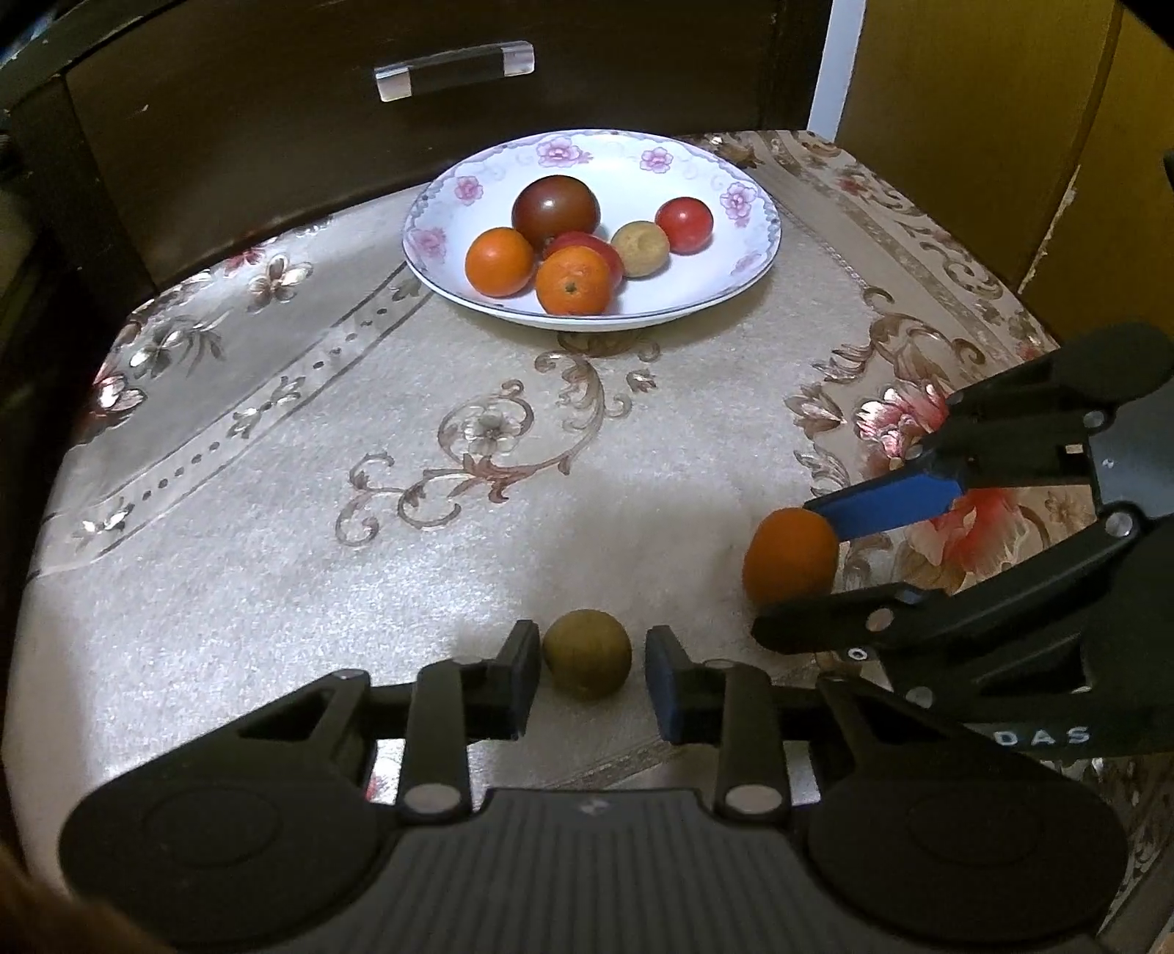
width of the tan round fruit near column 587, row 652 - 1 inch.
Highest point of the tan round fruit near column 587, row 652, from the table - 1 inch.
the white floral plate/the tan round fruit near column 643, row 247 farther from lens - The white floral plate.
